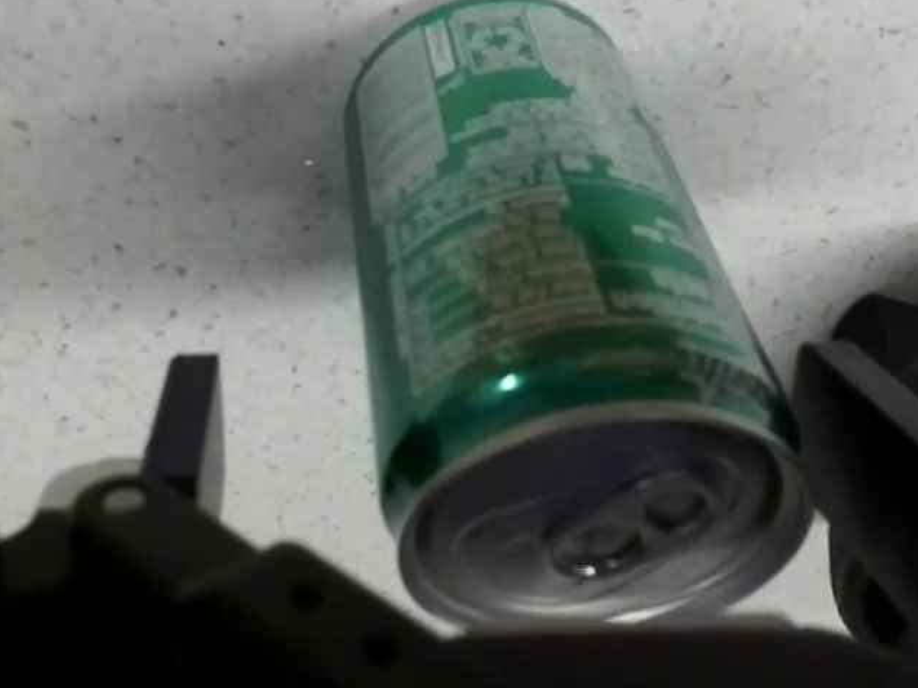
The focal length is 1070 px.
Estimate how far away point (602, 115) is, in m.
0.17
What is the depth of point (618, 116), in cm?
17.0
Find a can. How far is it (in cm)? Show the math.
Pixel: (546, 211)
Opposite edges: (364, 323), (732, 287)
Apparent size = sqrt((732 - 364)**2 + (323 - 287)**2) = 370 px
Actual size ~ 5.2 cm
Depth = focal length * actual size / apparent size = 1070 * 5.2 / 370 = 15.0 cm
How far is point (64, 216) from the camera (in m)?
0.23
